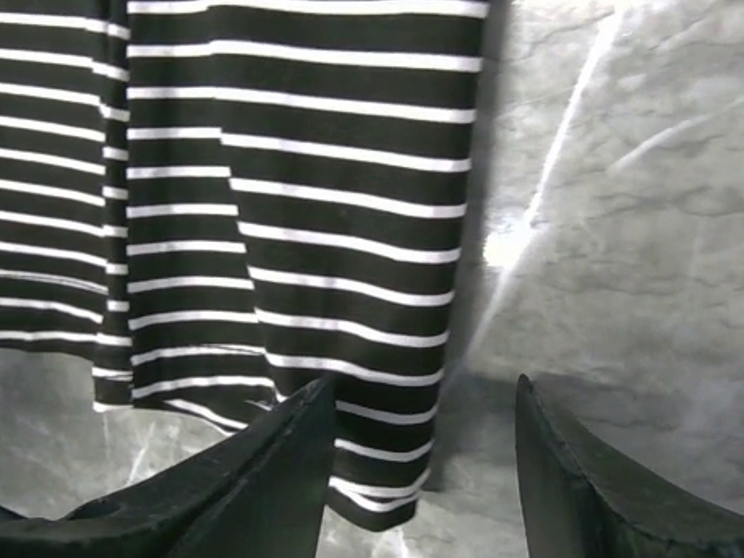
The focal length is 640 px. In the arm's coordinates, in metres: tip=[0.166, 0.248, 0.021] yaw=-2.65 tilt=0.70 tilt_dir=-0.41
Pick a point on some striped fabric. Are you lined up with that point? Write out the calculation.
Striped fabric: at (193, 140)
Going straight down, the gripper lands at: (422, 398)
Gap right in the image ≈ -0.068 m
Gap up in the image ≈ 0.057 m
Image right, in the arm's axes = (cos(yaw), sin(yaw)) = (cos(-2.65), sin(-2.65)) = (-0.882, -0.472)
Image up, in the arm's axes = (-sin(yaw), cos(yaw)) = (0.472, -0.882)
Move = gap right * image right + gap up * image up = -0.068 * (-0.882, -0.472) + 0.057 * (0.472, -0.882) = (0.087, -0.018) m
Goal = tip + move = (0.166, 0.248) + (0.087, -0.018) = (0.253, 0.230) m
Distance to move = sqrt(0.087^2 + (-0.018)^2) = 0.089 m
Lined up (within 0.02 m)? 0.089 >= 0.02, so no
